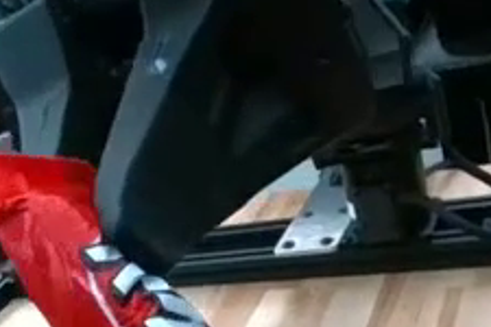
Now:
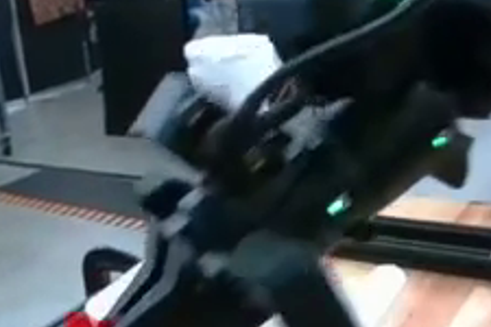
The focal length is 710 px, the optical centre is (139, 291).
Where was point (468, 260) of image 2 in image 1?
[250, 264]
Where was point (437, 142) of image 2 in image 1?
moved
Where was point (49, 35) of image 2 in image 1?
out of view
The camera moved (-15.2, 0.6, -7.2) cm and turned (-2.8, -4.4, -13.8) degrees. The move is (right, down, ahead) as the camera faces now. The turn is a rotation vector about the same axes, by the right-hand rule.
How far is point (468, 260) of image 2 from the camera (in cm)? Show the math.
Match in image 1: (250, 264)
Lens distortion: small
Without the rotation = (250, 264) rotated by (2.8, 4.4, 13.8) degrees = (314, 263)
Shift in x = 314 - 468 = -154 px
Pixels from centre = 314 - 139 = 175 px
Depth = (focal length × move right - pixels from centre × move ahead) / shift = (710 × (-15.2) - 175 × (-7.2)) / (-154) = (-10792 - (-1260)) / (-154) = -9532 / (-154) = 61.9 cm
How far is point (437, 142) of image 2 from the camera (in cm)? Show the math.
Match in image 1: it moved, so can't triangulate
Depth ≈ 32.6 cm
